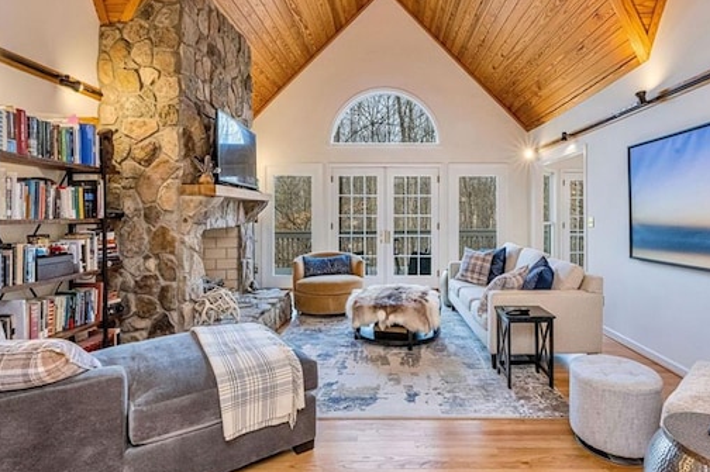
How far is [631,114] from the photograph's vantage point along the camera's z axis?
3958mm

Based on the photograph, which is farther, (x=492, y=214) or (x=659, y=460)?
(x=492, y=214)

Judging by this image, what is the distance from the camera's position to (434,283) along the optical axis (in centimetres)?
683

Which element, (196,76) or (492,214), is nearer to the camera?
(196,76)

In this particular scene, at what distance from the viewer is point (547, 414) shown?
269 cm

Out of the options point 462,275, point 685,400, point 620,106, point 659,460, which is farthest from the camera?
point 462,275

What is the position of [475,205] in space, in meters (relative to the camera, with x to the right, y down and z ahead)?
(1.94, -0.50, 6.84)

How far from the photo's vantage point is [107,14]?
3.52m

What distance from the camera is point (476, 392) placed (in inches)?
119

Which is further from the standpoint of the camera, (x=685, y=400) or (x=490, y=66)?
(x=490, y=66)

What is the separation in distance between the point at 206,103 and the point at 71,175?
4.39 ft

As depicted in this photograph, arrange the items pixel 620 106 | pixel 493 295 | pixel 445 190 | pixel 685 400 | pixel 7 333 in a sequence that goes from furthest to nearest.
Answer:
pixel 445 190 → pixel 620 106 → pixel 493 295 → pixel 7 333 → pixel 685 400

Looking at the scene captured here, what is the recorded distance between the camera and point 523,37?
4697mm

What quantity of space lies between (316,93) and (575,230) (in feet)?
14.9

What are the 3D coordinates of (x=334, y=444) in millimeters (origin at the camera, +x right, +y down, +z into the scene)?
(-111, 1147, 2380)

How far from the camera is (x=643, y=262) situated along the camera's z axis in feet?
12.7

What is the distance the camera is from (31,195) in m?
2.70

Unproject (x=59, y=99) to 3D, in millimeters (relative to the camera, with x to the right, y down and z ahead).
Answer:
(-2242, -1040, 3240)

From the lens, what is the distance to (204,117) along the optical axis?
4010 mm

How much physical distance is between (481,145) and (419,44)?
1840 millimetres

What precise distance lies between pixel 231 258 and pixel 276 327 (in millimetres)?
1154

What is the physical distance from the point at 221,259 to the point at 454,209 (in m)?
3.64

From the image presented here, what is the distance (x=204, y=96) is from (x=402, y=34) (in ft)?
12.2
